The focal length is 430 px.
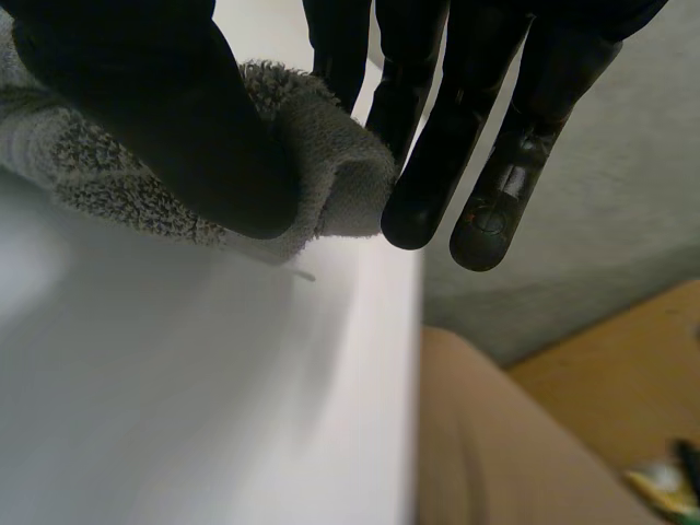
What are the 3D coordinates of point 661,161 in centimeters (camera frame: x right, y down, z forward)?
(49.0, -15.2, 66.3)

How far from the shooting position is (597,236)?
0.766m

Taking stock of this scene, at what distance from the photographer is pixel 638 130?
649mm

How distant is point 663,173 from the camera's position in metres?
0.673

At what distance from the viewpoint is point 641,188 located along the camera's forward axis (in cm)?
69.6

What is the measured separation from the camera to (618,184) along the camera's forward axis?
2.298 ft

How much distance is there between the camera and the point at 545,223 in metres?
0.777

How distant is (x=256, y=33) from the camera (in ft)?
1.421

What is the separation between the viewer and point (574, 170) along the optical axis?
70.5cm

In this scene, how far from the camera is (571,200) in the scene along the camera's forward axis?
29.11 inches
